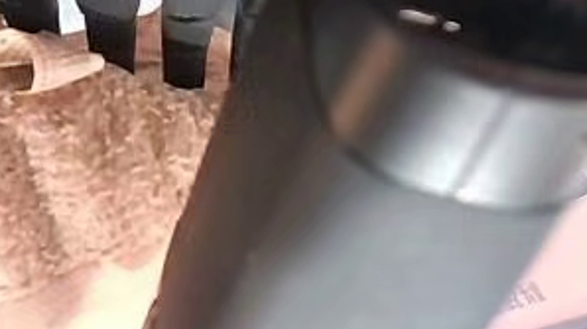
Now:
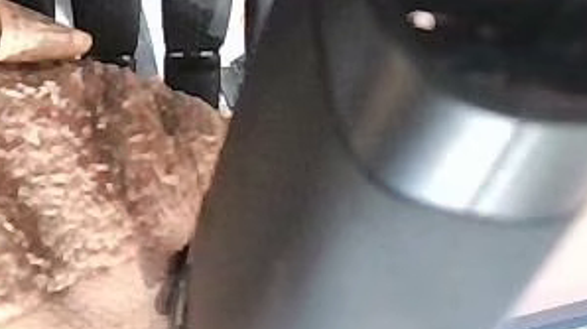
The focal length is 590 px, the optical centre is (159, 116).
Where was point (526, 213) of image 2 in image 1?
on the gripper
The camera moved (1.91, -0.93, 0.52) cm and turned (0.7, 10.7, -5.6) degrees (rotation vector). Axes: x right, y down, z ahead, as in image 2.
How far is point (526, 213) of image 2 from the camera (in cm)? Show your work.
Match in image 1: it moves with the camera, so can't triangulate
Depth by eye ≈ 5.3 cm
